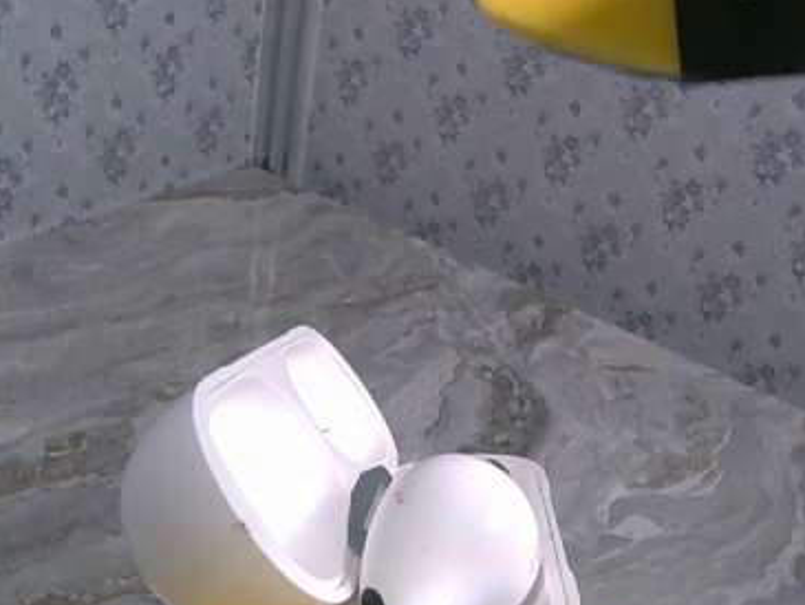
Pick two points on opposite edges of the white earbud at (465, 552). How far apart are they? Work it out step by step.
True size ≈ 1.4 cm
Edge pixels: (365, 552), (539, 552)
Size in pixels = 539 - 365 = 174 px
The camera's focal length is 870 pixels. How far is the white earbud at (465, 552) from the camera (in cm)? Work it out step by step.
Distance from the camera = focal length × true size / size in pixels = 870 × 1.4 / 174 = 7.0 cm
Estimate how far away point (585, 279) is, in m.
0.814
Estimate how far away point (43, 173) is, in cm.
68.8
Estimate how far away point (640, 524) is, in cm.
52.8
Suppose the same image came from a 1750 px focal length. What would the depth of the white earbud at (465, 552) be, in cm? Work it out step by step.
Distance from the camera = focal length × true size / size in pixels = 1750 × 1.4 / 174 = 14.1 cm
